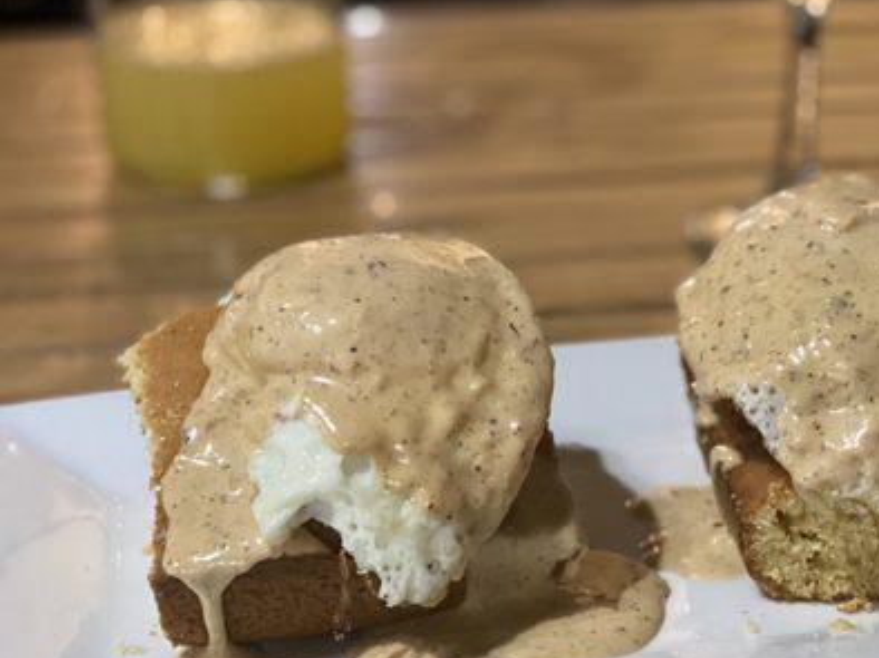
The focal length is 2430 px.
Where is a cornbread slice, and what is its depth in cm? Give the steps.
Location: (277, 581)
Edges: (130, 349), (322, 630)
Size in the image = √((322 - 130)² + (630 - 349)²) = 340 px
Physical size ≈ 6.6 cm
Depth = focal length × physical size / size in the image = 2430 × 6.6 / 340 = 47.2 cm
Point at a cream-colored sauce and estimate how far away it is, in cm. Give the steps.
Location: (362, 391)
Edges: (161, 498), (527, 306)
Size in the image = √((527 - 161)² + (498 - 306)²) = 413 px
Physical size ≈ 8.2 cm
Depth = focal length × physical size / size in the image = 2430 × 8.2 / 413 = 48.2 cm
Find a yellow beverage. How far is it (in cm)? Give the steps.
Location: (224, 88)
Edges: (103, 81), (344, 94)
Size in the image = √((344 - 103)² + (94 - 81)²) = 241 px
Physical size ≈ 7.3 cm
Depth = focal length × physical size / size in the image = 2430 × 7.3 / 241 = 73.6 cm
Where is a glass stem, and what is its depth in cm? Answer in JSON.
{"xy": [802, 92], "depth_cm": 72.9}
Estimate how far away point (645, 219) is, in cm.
71.7
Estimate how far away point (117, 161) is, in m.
0.76
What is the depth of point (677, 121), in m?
0.80
